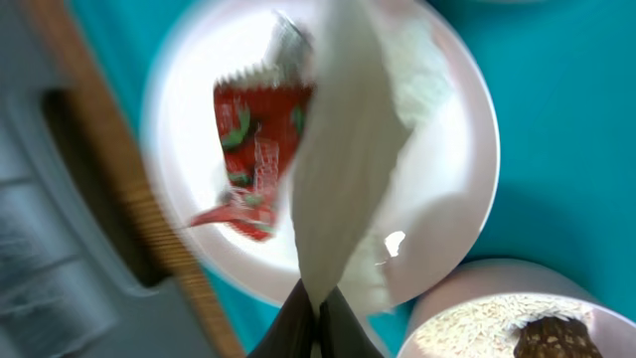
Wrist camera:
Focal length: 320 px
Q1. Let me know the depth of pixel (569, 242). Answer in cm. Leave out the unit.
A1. 17.0

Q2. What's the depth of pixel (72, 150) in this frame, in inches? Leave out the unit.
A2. 8.6

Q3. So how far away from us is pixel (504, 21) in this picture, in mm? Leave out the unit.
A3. 146

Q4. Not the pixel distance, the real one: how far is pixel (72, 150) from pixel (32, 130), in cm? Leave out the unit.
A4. 2.8

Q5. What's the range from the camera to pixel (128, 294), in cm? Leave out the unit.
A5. 21.6

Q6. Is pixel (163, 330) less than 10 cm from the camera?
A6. no

